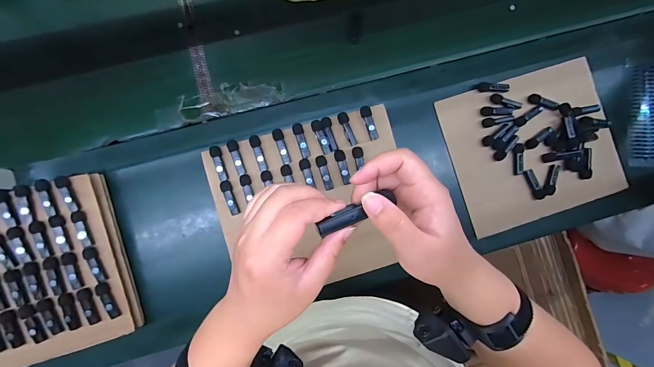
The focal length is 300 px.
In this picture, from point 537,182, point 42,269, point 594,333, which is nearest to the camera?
point 42,269

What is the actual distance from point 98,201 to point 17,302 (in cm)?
20.8

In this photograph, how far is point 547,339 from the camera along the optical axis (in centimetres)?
29.1

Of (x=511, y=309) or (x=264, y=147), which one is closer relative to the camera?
(x=511, y=309)

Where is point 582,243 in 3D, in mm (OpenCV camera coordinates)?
(778, 182, 925)

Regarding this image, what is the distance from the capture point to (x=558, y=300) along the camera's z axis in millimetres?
749

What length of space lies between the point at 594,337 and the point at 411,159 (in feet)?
2.734

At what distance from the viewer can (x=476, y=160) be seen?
630 mm

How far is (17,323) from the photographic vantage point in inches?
20.52

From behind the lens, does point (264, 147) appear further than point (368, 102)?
No

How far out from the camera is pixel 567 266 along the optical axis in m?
0.732

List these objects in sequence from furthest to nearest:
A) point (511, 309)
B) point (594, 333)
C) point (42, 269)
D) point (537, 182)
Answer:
1. point (594, 333)
2. point (537, 182)
3. point (42, 269)
4. point (511, 309)

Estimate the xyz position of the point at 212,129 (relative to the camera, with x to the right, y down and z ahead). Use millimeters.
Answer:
(-231, -110, 616)

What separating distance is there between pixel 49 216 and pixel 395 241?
2.011 feet

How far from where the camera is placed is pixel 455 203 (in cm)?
63.8

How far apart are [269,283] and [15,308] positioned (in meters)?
0.606

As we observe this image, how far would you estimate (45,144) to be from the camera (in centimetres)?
65.7

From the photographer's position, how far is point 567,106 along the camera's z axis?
624 mm

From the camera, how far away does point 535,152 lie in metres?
0.627

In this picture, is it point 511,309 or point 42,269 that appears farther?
point 42,269

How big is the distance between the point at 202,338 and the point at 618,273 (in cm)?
119.8

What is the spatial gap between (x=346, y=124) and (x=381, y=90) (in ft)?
0.418

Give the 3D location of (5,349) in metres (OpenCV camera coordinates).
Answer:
(-0.556, 0.287, 0.525)
